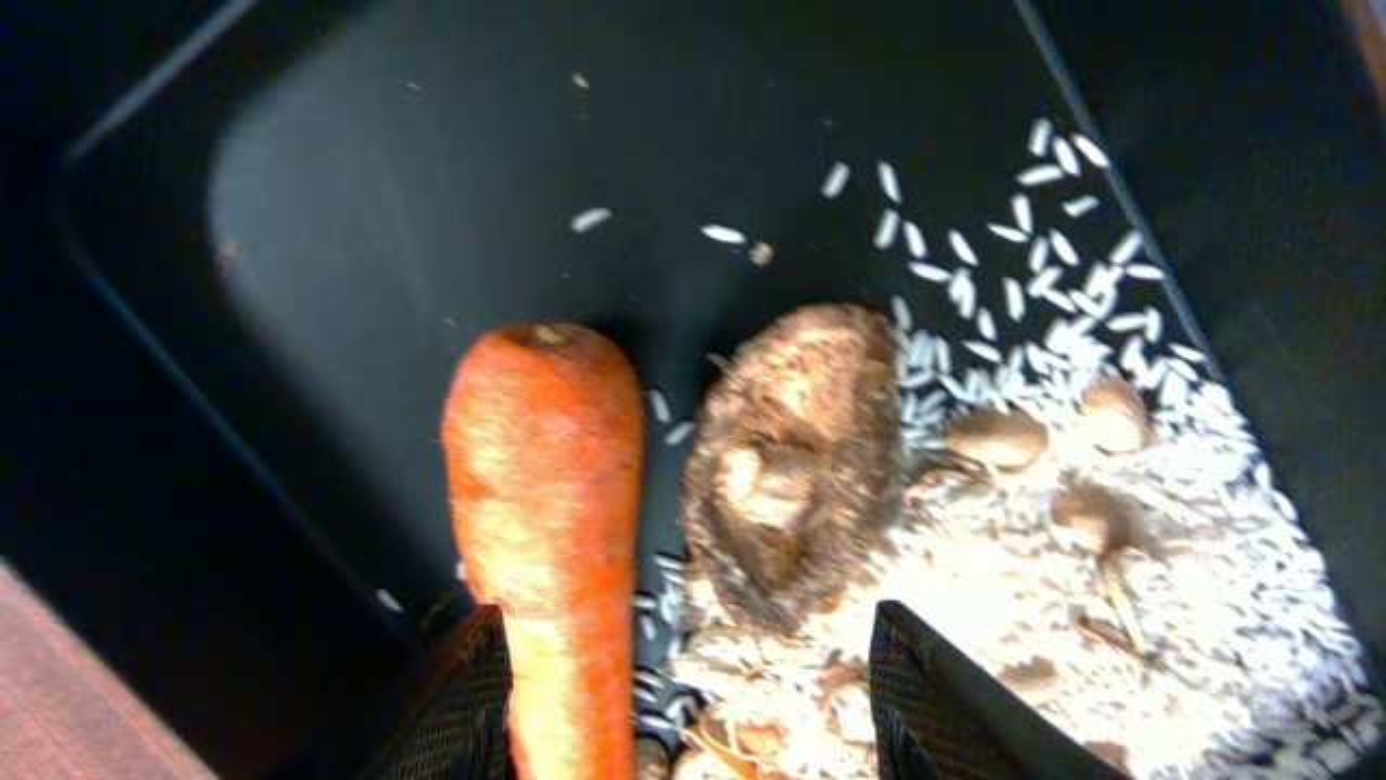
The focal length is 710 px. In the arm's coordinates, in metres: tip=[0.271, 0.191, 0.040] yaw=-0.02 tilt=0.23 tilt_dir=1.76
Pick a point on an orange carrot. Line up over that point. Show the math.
Orange carrot: at (546, 521)
Where the gripper would land: (696, 553)
Gap right in the image: about -0.023 m
Gap up in the image: about 0.011 m
Image right, in the arm's axes = (cos(yaw), sin(yaw)) = (cos(-0.02), sin(-0.02)) = (1.000, -0.020)
Image up, in the arm's axes = (-sin(yaw), cos(yaw)) = (0.020, 1.000)
Move = gap right * image right + gap up * image up = -0.023 * (1.000, -0.020) + 0.011 * (0.020, 1.000) = (-0.023, 0.011) m
Target = tip + move = (0.271, 0.191) + (-0.023, 0.011) = (0.248, 0.202) m
Distance to move = sqrt((-0.023)^2 + 0.011^2) = 0.025 m
Already lined up (within 0.02 m)? 0.025 >= 0.02, so no
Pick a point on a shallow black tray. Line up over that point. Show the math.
Shallow black tray: at (328, 261)
Where the gripper would land: (696, 553)
Gap right in the image: about -0.072 m
Gap up in the image: about 0.048 m
Image right, in the arm's axes = (cos(yaw), sin(yaw)) = (cos(-0.02), sin(-0.02)) = (1.000, -0.020)
Image up, in the arm's axes = (-sin(yaw), cos(yaw)) = (0.020, 1.000)
Move = gap right * image right + gap up * image up = -0.072 * (1.000, -0.020) + 0.048 * (0.020, 1.000) = (-0.071, 0.049) m
Target = tip + move = (0.271, 0.191) + (-0.071, 0.049) = (0.200, 0.240) m
Distance to move = sqrt((-0.071)^2 + 0.049^2) = 0.086 m
Already lined up (within 0.02 m)? 0.086 >= 0.02, so no
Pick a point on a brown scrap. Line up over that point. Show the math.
Brown scrap: at (791, 464)
Where the gripper would land: (696, 553)
Gap right in the image: about 0.015 m
Gap up in the image: about 0.018 m
Image right, in the arm's axes = (cos(yaw), sin(yaw)) = (cos(-0.02), sin(-0.02)) = (1.000, -0.020)
Image up, in the arm's axes = (-sin(yaw), cos(yaw)) = (0.020, 1.000)
Move = gap right * image right + gap up * image up = 0.015 * (1.000, -0.020) + 0.018 * (0.020, 1.000) = (0.015, 0.018) m
Target = tip + move = (0.271, 0.191) + (0.015, 0.018) = (0.286, 0.209) m
Distance to move = sqrt(0.015^2 + 0.018^2) = 0.023 m
Already lined up (within 0.02 m)? 0.023 >= 0.02, so no
